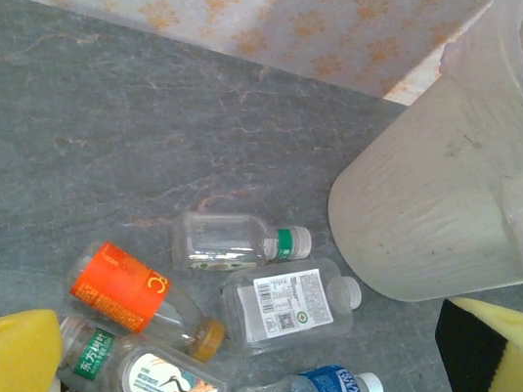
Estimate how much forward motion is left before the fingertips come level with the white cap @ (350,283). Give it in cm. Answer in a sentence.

The white cap @ (350,283) is 29.2 centimeters ahead.

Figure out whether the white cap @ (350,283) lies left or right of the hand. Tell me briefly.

Easy: right.

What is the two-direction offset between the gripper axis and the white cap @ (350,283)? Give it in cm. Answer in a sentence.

Move the gripper 12.4 centimeters right and 24.3 centimeters down.

